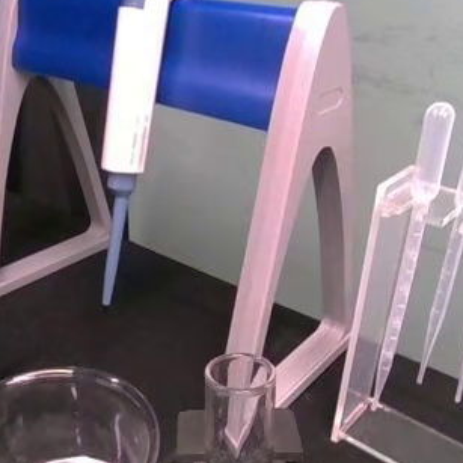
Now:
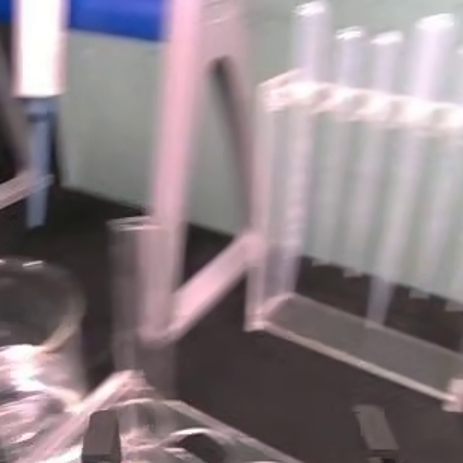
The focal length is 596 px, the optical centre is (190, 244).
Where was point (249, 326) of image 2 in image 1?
[335, 436]
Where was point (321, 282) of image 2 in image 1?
[410, 386]
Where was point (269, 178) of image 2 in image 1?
[370, 284]
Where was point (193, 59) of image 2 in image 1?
[297, 151]
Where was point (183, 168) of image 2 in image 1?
[275, 267]
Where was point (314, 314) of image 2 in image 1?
[404, 429]
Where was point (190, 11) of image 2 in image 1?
[300, 101]
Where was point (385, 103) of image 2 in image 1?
out of view
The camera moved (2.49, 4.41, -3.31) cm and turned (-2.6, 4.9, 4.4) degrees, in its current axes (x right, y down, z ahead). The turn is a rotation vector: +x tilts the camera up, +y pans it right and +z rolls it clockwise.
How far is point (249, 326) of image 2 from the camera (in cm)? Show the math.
Match in image 1: (335, 436)
Lens distortion: small
With the camera's turn undone = (335, 436) rotated by (2.6, -4.9, -4.4) degrees = (293, 394)
Parallax in y = 394 − 326 = 68 px
Pixels from centre = 394 − 244 = 150 px
Depth = (focal length × move down − pixels from centre × move ahead) ÷ parallax = (596 × 4.41 − 150 × (-3.31)) ÷ 68 = (2628.36 − (-496.5)) ÷ 68 = 3124.86 ÷ 68 = 46.0 cm
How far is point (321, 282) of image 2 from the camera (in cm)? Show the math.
Match in image 1: (410, 386)
Lens distortion: small
With the camera's turn undone = (410, 386) rotated by (2.6, -4.9, -4.4) degrees = (361, 340)
Parallax in y = 340 − 282 = 58 px
Pixels from centre = 340 − 244 = 96 px
Depth = (focal length × move down − pixels from centre × move ahead) ÷ parallax = (596 × 4.41 − 96 × (-3.31)) ÷ 58 = (2628.36 − (-317.76)) ÷ 58 = 2946.12 ÷ 58 = 50.8 cm
